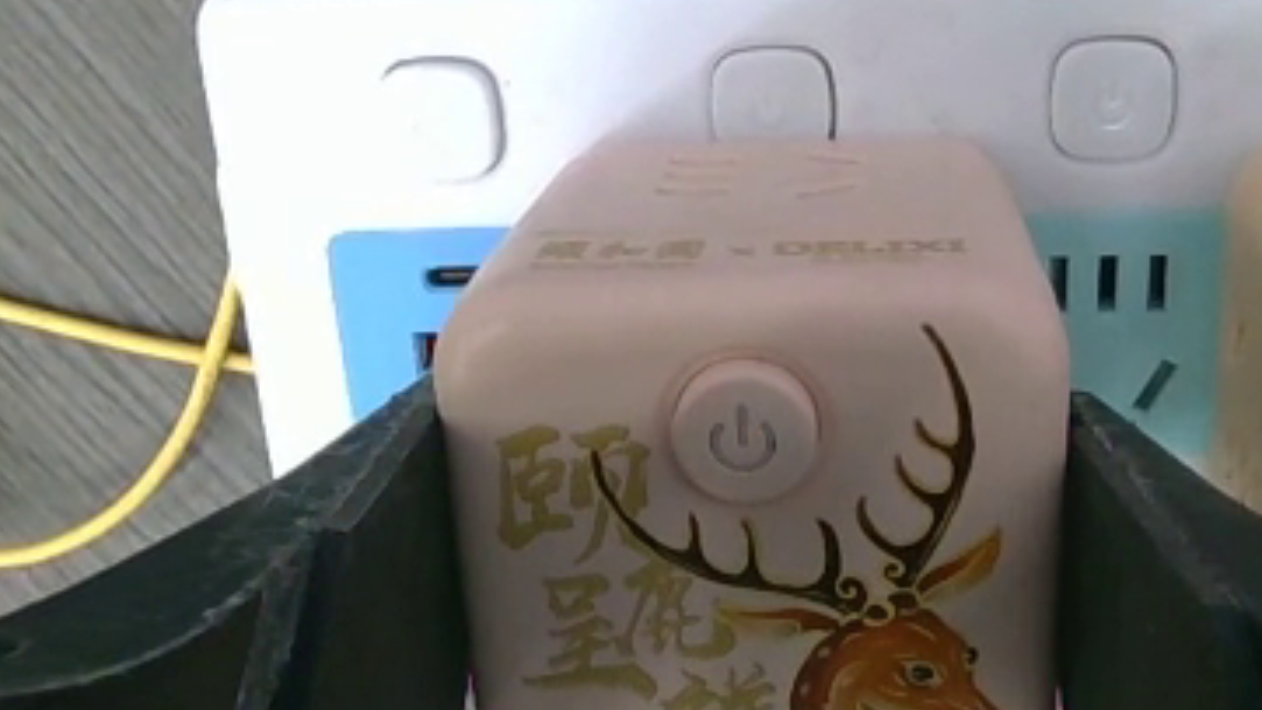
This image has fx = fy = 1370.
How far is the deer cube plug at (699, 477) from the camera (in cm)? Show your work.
Actual size ≈ 5.5 cm
Edges: (452, 477), (1060, 477)
Size in the image = 1060 − 452 = 608 px
Depth = focal length × actual size ÷ size in the image = 1370 × 5.5 ÷ 608 = 12.4 cm
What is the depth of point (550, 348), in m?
0.122
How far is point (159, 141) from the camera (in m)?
0.211
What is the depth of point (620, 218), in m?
0.140
